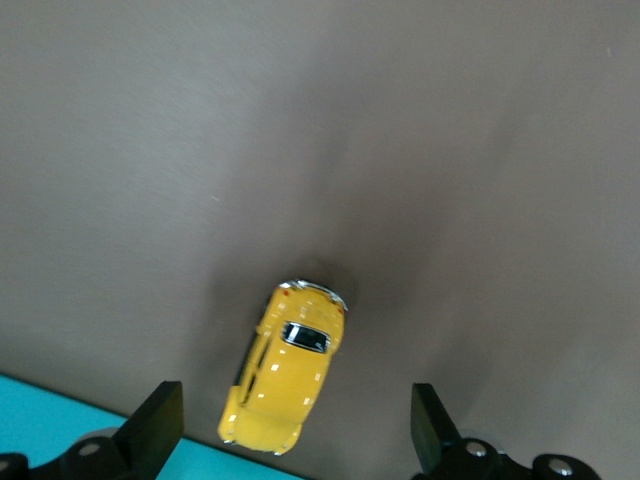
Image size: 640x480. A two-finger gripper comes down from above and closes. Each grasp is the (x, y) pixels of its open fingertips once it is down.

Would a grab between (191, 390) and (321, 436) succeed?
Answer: Yes

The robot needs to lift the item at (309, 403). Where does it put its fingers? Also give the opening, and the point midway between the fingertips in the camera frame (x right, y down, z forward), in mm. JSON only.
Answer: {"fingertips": [[232, 344], [327, 378]], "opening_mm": 61, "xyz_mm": [-25, 69, 228]}

